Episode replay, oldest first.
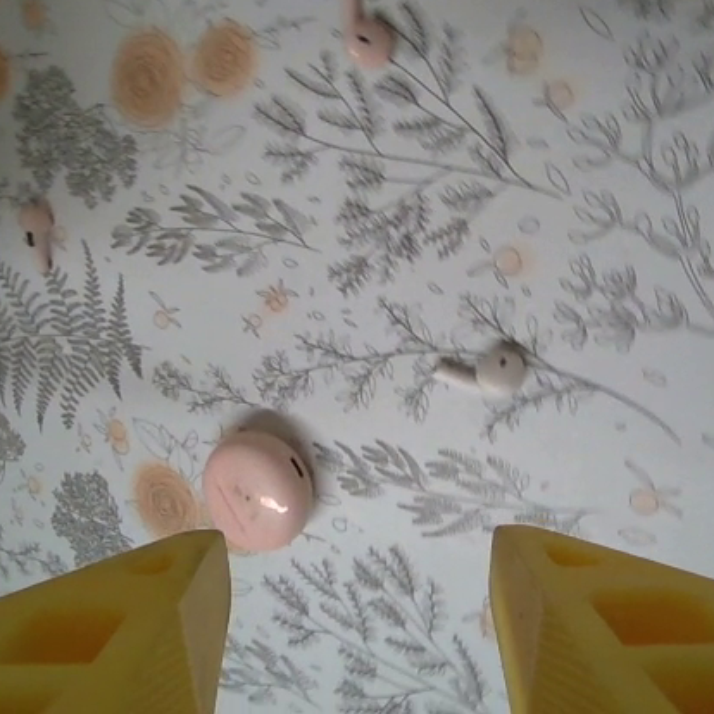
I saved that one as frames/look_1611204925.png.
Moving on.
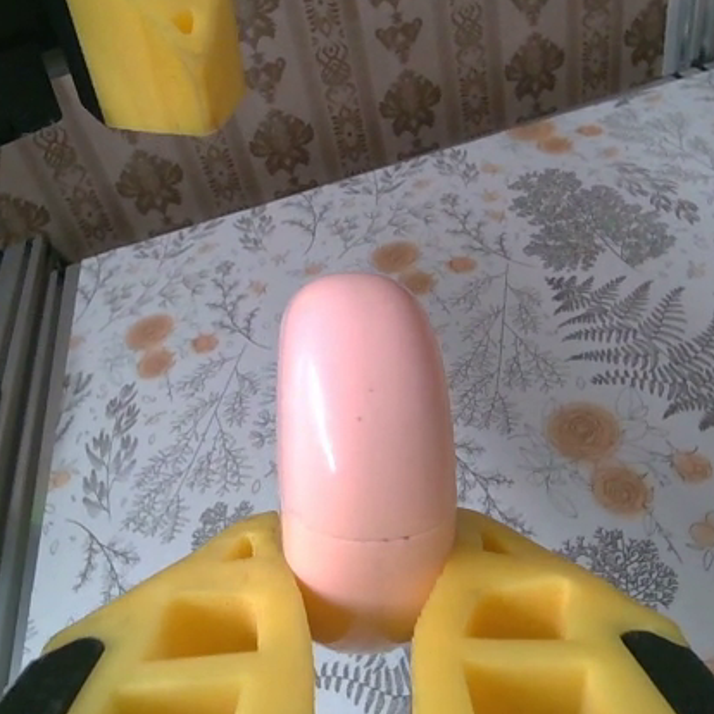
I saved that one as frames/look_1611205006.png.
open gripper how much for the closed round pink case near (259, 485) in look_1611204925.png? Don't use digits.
forty-seven millimetres
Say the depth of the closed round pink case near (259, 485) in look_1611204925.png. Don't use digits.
two hundred sixty-six millimetres
